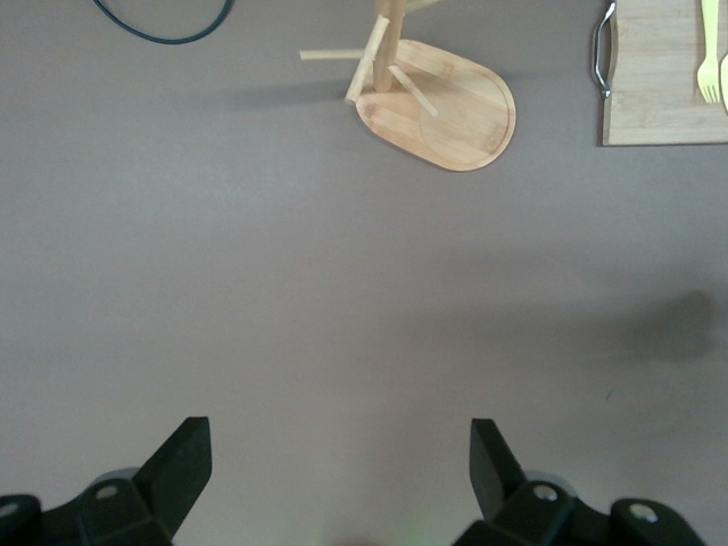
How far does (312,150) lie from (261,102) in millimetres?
92

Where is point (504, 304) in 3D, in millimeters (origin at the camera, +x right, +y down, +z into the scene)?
(196, 38, 630)

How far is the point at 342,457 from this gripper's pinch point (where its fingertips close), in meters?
0.55

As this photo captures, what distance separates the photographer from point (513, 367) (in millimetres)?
645

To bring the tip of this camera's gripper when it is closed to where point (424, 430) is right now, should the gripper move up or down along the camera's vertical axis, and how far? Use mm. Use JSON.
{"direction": "down", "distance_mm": 167}

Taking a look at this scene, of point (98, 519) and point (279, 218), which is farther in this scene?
point (279, 218)

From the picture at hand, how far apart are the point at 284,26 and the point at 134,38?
0.648ft

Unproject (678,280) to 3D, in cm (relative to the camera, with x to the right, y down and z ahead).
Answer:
(44.6, 0.4, 62.6)

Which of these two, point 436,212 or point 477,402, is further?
point 477,402

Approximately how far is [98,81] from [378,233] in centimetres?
42.4

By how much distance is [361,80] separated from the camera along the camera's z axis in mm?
337

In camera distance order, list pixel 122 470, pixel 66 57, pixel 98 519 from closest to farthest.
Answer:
pixel 98 519
pixel 66 57
pixel 122 470

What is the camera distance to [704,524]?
687 mm

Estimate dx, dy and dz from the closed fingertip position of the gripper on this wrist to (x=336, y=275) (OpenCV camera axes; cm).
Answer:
(-3.4, -6.5, 45.9)

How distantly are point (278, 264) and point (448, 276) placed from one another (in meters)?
0.24

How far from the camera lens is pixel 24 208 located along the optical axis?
605 mm

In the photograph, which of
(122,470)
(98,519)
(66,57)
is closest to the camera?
(98,519)

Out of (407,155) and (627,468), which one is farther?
(627,468)

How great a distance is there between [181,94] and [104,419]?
0.48 metres

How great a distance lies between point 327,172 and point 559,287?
1.197 ft

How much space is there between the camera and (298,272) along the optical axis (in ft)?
2.04

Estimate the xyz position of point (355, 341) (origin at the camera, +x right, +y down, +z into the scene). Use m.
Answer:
(-0.018, 0.092, 0.638)

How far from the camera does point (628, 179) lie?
60.4cm

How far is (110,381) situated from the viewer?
645mm

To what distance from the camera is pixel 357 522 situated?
0.69 m

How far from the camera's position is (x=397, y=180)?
603mm

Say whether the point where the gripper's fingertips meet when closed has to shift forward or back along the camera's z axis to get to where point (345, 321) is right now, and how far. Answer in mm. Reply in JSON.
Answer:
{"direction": "forward", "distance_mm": 469}
